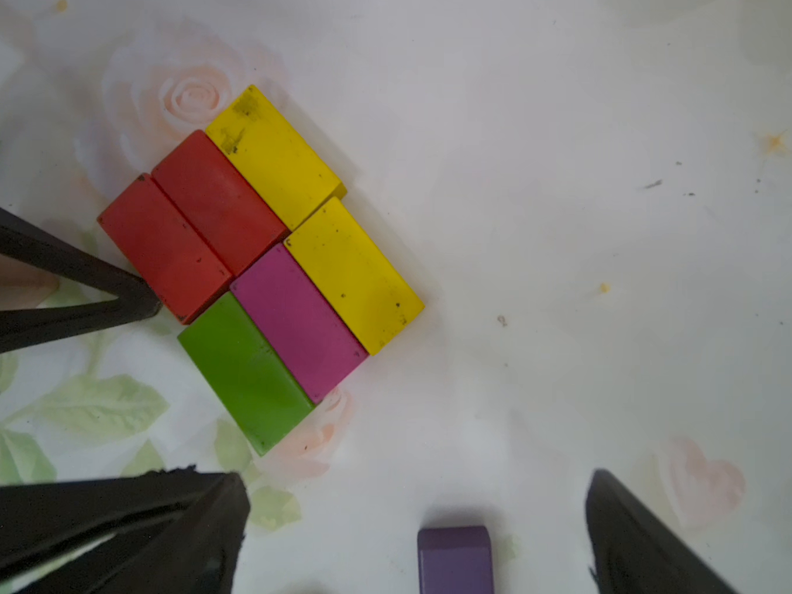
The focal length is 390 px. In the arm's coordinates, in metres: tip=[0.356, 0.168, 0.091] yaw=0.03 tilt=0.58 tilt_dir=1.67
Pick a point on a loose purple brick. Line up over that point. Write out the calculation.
Loose purple brick: pixel (455, 559)
Spot straight below the gripper: (426, 408)
Error right in the picture ≈ 0.012 m
Error up in the picture ≈ -0.051 m
Picture right, in the arm's axes = (cos(yaw), sin(yaw)) = (cos(0.03), sin(0.03)) = (1.000, 0.030)
Picture up, in the arm's axes = (-sin(yaw), cos(yaw)) = (-0.030, 1.000)
Move = error right · picture right + error up · picture up = 0.012 · (1.000, 0.030) + (-0.051) · (-0.030, 1.000) = (0.014, -0.051) m
Target = tip + move = (0.356, 0.168) + (0.014, -0.051) = (0.370, 0.117) m
Length of the move = √(0.014² + (-0.051)²) = 0.053 m
Lined up to begin with (within 0.02 m)? 0.053 ≥ 0.02, so no
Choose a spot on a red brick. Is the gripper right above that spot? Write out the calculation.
Red brick: pixel (163, 246)
Spot straight below the gripper: (426, 408)
Error right in the picture ≈ -0.115 m
Error up in the picture ≈ 0.065 m
Picture right, in the arm's axes = (cos(yaw), sin(yaw)) = (cos(0.03), sin(0.03)) = (1.000, 0.030)
Picture up, in the arm's axes = (-sin(yaw), cos(yaw)) = (-0.030, 1.000)
Move = error right · picture right + error up · picture up = -0.115 · (1.000, 0.030) + 0.065 · (-0.030, 1.000) = (-0.117, 0.062) m
Target = tip + move = (0.356, 0.168) + (-0.117, 0.062) = (0.239, 0.230) m
Length of the move = √((-0.117)² + 0.062²) = 0.132 m
Lined up (within 0.02 m)? 0.132 ≥ 0.02, so no
